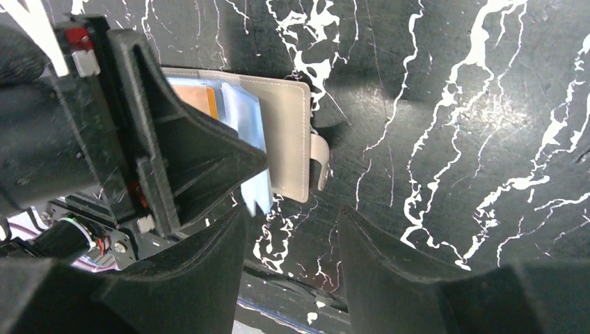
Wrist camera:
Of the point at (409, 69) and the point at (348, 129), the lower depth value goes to the point at (409, 69).
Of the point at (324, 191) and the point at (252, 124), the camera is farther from the point at (324, 191).
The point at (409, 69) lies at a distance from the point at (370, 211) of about 4.9 inches.
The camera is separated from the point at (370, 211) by 10.5 inches.
